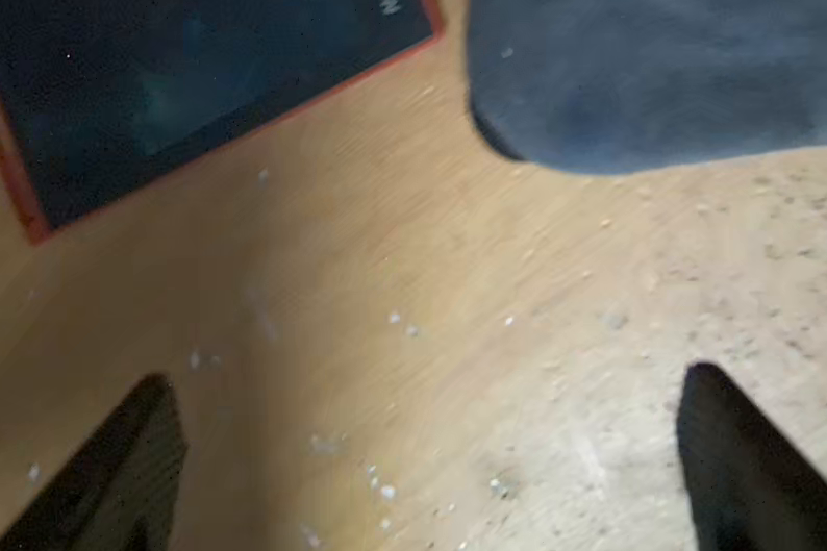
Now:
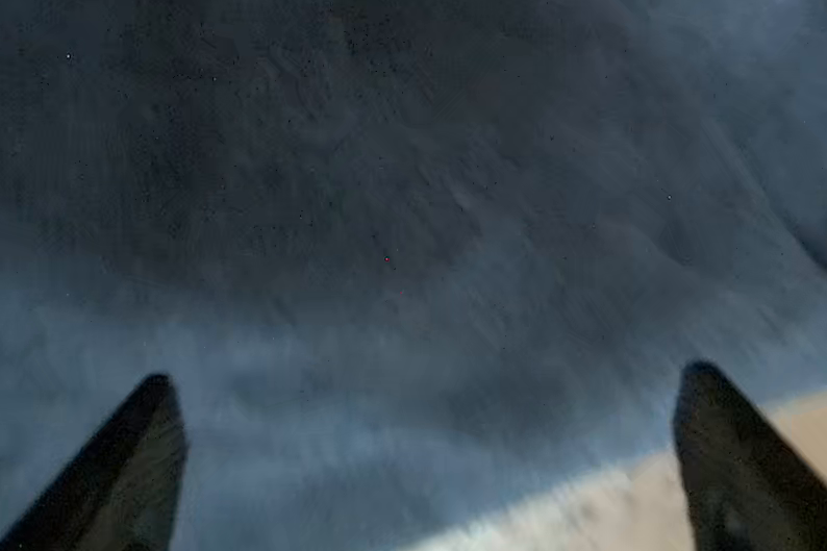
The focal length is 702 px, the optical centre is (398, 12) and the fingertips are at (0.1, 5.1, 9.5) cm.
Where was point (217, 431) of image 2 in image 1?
[685, 8]
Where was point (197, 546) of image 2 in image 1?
[635, 91]
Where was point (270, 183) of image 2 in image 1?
out of view
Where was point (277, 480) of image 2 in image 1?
[713, 49]
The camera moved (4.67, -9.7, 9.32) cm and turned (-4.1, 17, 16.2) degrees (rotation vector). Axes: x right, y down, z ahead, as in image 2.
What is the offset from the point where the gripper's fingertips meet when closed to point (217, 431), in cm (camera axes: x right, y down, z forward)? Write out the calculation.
Match in image 1: (685, 8)
Lens distortion: small
Without the rotation = (685, 8) rotated by (4.1, -17, -16.2) degrees = (448, -87)
Disparity in y = -87 - 431 = -518 px
Pixels from centre = -87 - 12 = -99 px
Depth = (focal length * move down - pixels from centre * move ahead) / disparity = (702 * (-9.7) - (-99) * 9.32) / (-518) = (-6809.4 - (-922.68)) / (-518) = -5886.72 / (-518) = 11.4 cm
Right of the camera ≈ -3.0 cm
Down from the camera ≈ 6.4 cm
From the fingertips = (right, down, depth) - fingertips = (-3.0, 6.4, 11.4) - (0.1, 5.1, 9.5) = (-3.1, 1.3, 1.9) cm
Between the fingers? no
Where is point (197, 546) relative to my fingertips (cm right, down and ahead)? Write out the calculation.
Match in image 1: (635, 91)
Lens distortion: small
Without the rotation = (635, 91) rotated by (4.1, -17, -16.2) degrees = (425, 1)
Disparity in y = 1 - 546 = -545 px
Pixels from centre = 1 - 12 = -11 px
Depth = (focal length * move down - pixels from centre * move ahead) / disparity = (702 * (-9.7) - (-11) * 9.32) / (-545) = (-6809.4 - (-102.52)) / (-545) = -6706.88 / (-545) = 12.3 cm
Right of the camera ≈ -3.5 cm
Down from the camera ≈ 8.8 cm
From the fingertips = (right, down, depth) - fingertips = (-3.5, 8.8, 12.3) - (0.1, 5.1, 9.5) = (-3.6, 3.7, 2.8) cm
Between the fingers? no
